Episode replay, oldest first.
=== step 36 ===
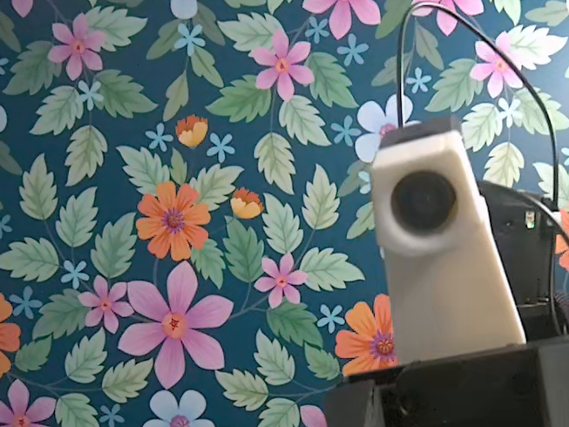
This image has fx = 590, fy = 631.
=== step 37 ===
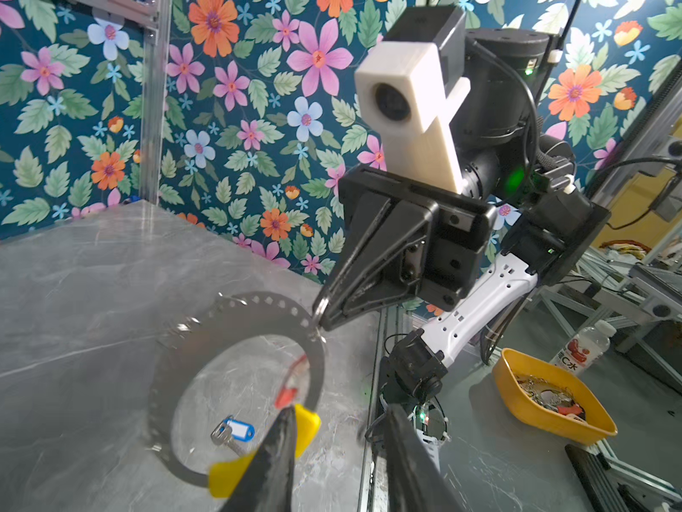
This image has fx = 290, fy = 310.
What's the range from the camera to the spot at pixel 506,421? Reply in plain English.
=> It's roughly 60.6 centimetres from the lens.
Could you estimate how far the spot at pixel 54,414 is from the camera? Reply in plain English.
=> Maybe 34.6 centimetres.
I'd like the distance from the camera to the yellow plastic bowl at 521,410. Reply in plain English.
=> Around 60.5 centimetres.
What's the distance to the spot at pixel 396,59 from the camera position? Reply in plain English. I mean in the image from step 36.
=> Somewhere near 74.1 centimetres.
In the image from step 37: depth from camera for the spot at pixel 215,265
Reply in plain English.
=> About 67.3 centimetres.
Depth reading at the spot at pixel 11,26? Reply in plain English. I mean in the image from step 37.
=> That's 44.8 centimetres.
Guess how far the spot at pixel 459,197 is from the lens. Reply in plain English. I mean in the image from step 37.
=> 17.3 centimetres from the camera.
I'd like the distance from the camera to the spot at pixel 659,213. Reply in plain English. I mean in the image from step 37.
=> Depth: 50.2 centimetres.
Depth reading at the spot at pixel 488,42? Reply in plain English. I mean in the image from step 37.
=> I'd estimate 18.0 centimetres.
